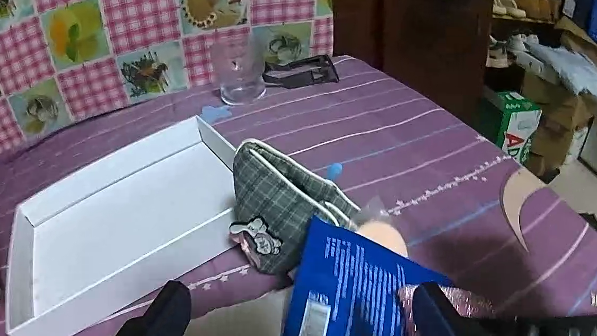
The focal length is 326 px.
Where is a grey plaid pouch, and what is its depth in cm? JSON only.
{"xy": [287, 207], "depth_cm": 20.6}
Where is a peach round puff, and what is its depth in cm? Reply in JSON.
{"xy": [387, 235], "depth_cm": 22.3}
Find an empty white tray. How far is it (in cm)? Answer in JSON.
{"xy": [27, 264], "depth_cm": 25.4}
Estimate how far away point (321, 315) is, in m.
0.154
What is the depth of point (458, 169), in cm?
32.5
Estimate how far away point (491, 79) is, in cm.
98.3
